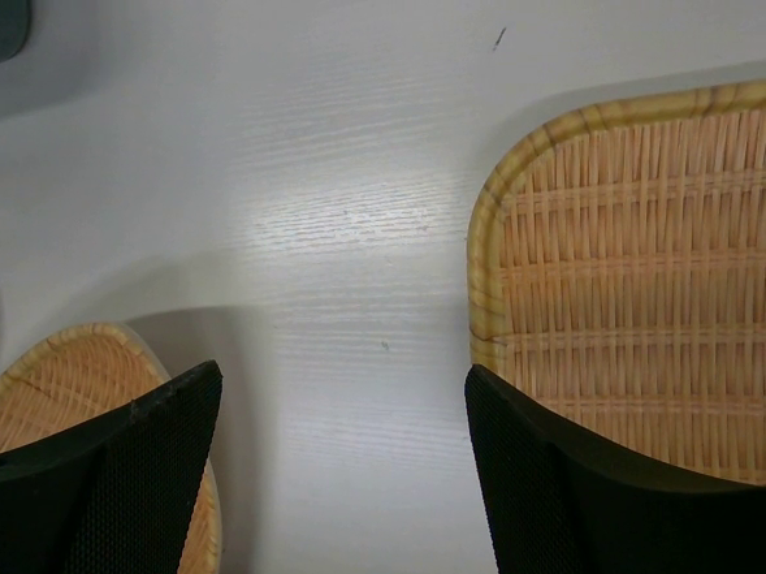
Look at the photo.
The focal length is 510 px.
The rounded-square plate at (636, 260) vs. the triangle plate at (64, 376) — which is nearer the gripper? The rounded-square plate
